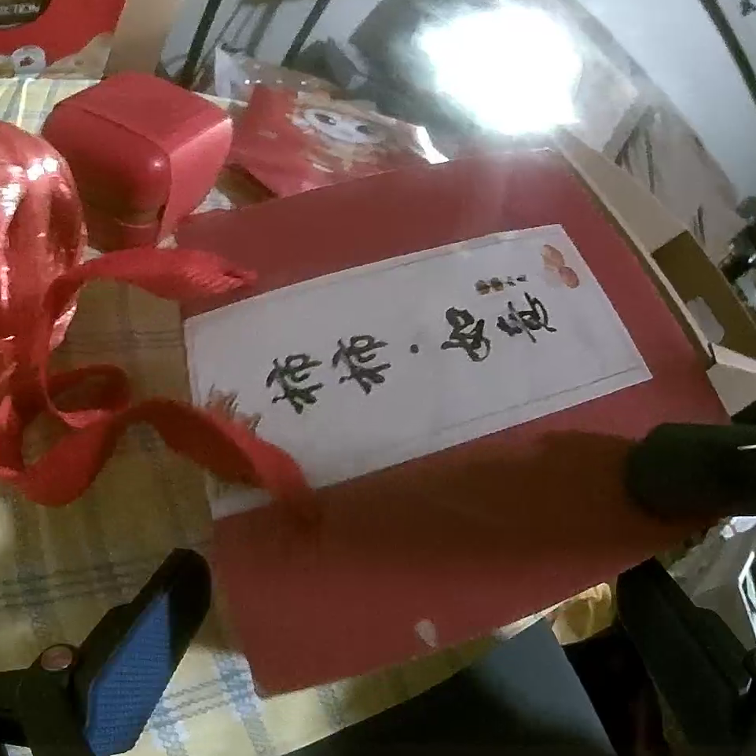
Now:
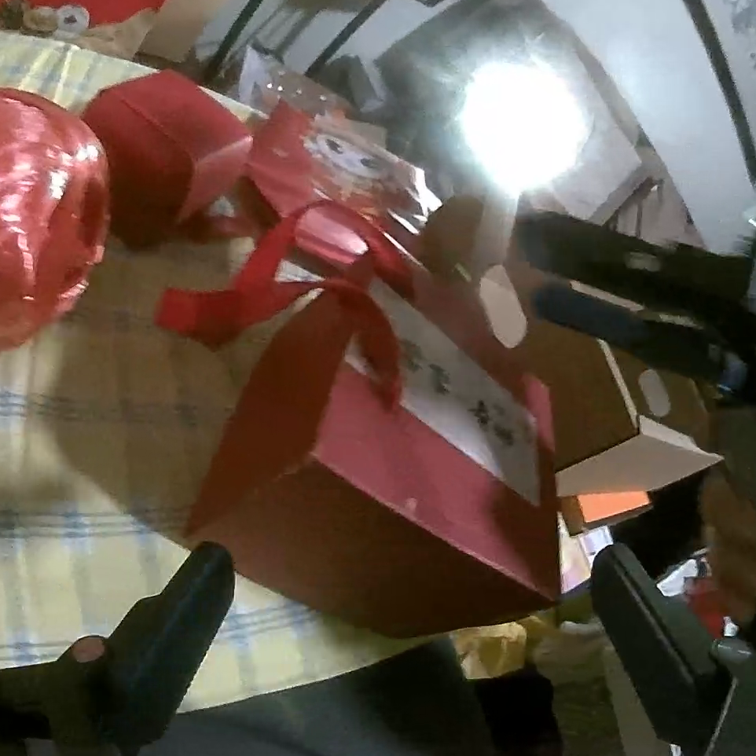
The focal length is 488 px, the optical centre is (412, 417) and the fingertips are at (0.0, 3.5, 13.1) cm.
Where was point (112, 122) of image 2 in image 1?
[74, 133]
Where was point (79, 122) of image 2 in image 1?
[34, 137]
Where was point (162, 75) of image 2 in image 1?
[122, 78]
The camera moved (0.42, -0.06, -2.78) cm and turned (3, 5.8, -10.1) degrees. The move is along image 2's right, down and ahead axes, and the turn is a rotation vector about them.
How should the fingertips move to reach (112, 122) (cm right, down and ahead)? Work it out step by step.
Same point in image 1: (74, 133)
Lens distortion: noticeable, but triangulation still works here
Without the rotation = (74, 133) rotated by (-3, -5.8, 10.1) degrees = (66, 86)
Disparity in x = 66 - 112 = -46 px
Pixels from centre = 66 - 412 = -346 px
Depth = (focal length * move right - pixels from centre * move ahead) / disparity = (488 * 0.42 - (-346) * (-2.78)) / (-46) = (204.96 - 961.88) / (-46) = -756.92 / (-46) = 16.5 cm
Right of the camera: about -14.1 cm
Down from the camera: about -13.8 cm
From the fingertips = (right, down, depth) - fingertips = (-14.1, -13.8, 16.5) - (0.0, 3.5, 13.1) = (-14.1, -17.3, 3.4) cm
If I closed now, would that point be between the fingertips? no
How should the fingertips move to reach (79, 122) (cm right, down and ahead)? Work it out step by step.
Same point in image 1: (34, 137)
Lens distortion: too large to triangulate
Depth: about 11.6 cm
Right of the camera: about -11.6 cm
Down from the camera: about -10.3 cm
From the fingertips = (right, down, depth) - fingertips = (-11.6, -10.3, 11.6) - (0.0, 3.5, 13.1) = (-11.6, -13.8, -1.5) cm
If I closed now, would that point be between the fingertips? no
